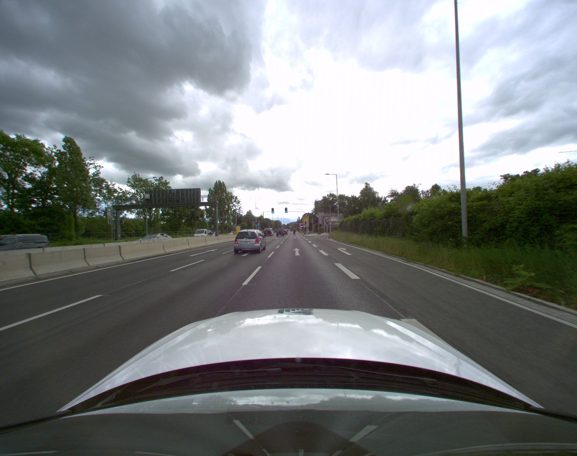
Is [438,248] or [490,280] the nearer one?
[490,280]

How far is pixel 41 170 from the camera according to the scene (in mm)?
31104

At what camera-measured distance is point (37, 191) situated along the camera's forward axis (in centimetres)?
2893

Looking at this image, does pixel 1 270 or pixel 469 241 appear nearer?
pixel 1 270

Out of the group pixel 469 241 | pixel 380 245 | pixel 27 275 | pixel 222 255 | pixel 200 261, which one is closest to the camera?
pixel 27 275

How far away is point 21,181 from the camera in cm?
2981

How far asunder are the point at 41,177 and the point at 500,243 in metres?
49.9

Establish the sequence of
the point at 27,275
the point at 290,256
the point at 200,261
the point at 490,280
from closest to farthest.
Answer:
the point at 490,280
the point at 27,275
the point at 200,261
the point at 290,256

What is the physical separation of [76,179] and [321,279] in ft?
119

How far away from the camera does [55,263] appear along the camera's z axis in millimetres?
7811

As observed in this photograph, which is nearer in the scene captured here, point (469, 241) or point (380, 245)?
point (469, 241)

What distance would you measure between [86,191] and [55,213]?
7.35m

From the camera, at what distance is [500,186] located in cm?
880

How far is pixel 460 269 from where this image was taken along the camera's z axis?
739 centimetres

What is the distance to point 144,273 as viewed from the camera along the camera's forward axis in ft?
25.5

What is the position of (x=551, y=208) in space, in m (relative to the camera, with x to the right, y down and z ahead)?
(7.69, -0.55, 6.40)

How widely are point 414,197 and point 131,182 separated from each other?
77.3m

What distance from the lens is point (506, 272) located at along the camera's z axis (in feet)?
20.3

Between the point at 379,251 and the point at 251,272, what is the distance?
9845mm

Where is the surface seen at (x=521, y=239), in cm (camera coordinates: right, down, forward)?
(749, 40, 706)

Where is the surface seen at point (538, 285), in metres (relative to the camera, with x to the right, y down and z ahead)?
(5.67, 1.33, 4.98)

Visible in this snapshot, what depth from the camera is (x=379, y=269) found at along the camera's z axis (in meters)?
7.95

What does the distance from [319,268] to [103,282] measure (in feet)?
23.0
